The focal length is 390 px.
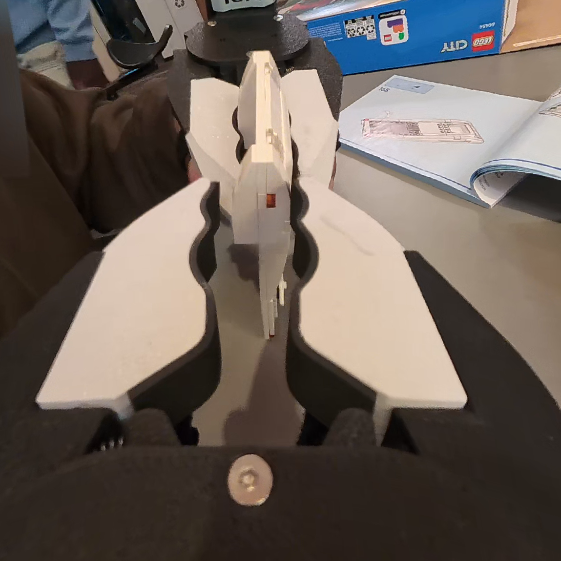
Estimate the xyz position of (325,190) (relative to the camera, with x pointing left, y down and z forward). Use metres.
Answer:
(-0.013, -0.028, 0.116)

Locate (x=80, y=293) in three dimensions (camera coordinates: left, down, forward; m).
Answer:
(0.042, 0.002, 0.082)

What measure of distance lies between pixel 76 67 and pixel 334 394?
1.217m

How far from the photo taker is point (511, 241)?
0.262 m

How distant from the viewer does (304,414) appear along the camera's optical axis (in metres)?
0.235

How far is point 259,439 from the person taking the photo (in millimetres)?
234

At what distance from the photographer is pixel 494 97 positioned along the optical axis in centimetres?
34.6

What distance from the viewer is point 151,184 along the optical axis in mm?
377

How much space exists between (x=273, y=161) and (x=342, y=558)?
0.101 meters

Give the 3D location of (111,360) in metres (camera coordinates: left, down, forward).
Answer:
(0.030, 0.013, 0.071)

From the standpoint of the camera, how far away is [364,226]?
0.103 metres

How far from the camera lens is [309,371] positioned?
2.98 inches

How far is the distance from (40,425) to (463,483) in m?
0.060

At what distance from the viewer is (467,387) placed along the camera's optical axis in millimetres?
71

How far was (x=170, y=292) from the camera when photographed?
8.3cm
